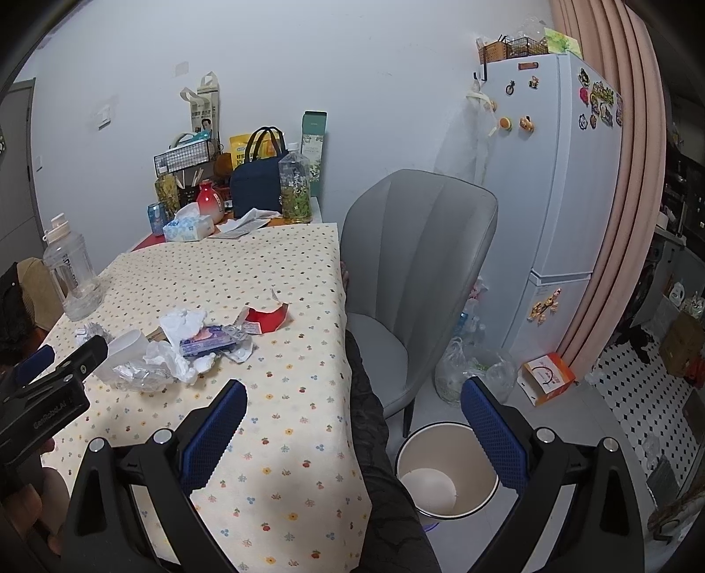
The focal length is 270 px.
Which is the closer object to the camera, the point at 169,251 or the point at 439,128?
the point at 169,251

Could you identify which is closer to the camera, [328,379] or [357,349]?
[328,379]

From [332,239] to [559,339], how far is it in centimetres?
125.5

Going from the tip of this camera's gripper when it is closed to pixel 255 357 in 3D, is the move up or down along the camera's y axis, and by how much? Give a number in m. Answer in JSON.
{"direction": "down", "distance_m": 0.033}

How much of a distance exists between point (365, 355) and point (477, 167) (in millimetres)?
964

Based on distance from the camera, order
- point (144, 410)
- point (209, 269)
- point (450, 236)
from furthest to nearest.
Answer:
1. point (450, 236)
2. point (209, 269)
3. point (144, 410)

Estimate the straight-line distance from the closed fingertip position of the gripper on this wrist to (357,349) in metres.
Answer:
0.54

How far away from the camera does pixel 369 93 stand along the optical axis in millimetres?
866

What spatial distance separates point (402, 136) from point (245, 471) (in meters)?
1.22

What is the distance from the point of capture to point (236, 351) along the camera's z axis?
32.1cm

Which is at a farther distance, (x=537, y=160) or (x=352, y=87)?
(x=352, y=87)

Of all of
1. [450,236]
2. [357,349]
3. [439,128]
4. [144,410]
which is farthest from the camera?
[439,128]

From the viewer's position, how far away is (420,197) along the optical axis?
2.223 feet

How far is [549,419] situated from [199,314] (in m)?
1.38

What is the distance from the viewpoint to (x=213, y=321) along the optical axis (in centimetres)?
37.6

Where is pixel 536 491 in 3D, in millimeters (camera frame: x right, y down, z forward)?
(45, 46, 42)

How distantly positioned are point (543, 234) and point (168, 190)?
4.434ft

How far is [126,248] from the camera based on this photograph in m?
1.03

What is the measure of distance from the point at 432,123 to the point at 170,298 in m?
1.17

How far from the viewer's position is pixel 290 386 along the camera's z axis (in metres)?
0.29

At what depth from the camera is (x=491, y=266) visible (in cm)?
110.0

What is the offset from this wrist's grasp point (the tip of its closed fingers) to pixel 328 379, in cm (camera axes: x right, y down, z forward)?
(-2.8, 5.1, 16.9)

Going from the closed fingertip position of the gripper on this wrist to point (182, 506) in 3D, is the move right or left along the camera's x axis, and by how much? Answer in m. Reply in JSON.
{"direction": "left", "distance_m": 0.040}

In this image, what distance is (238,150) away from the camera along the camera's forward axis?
2.634 feet

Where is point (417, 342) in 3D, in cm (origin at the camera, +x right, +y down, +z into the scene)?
(16.3, 10.2, 66.3)

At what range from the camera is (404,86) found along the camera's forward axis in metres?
0.85

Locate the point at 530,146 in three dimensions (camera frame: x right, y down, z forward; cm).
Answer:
(64.6, -56.3, 69.9)
